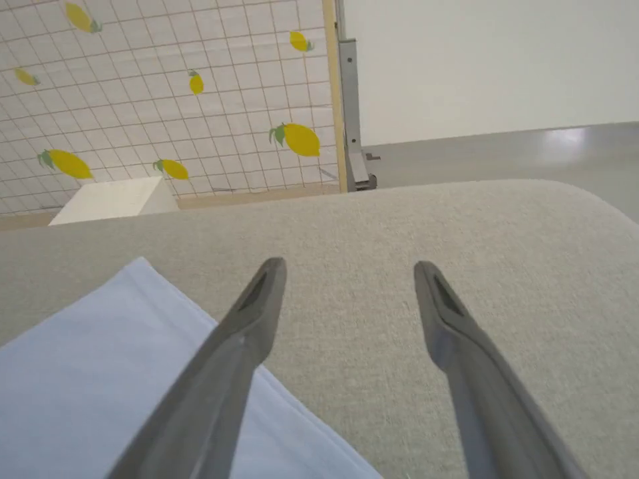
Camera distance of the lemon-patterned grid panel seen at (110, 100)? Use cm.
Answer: Approximately 74.4 centimetres
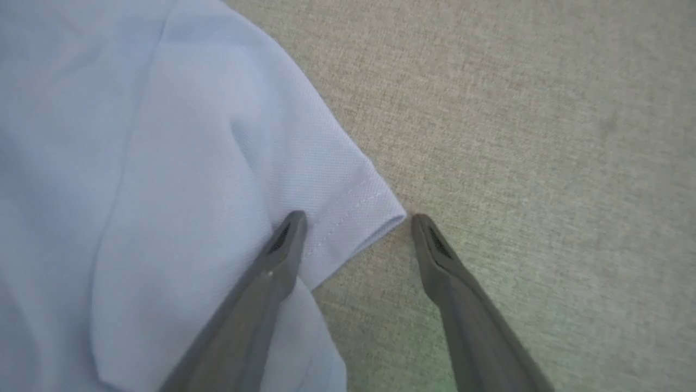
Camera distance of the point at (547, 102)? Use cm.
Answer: Approximately 11.3 centimetres
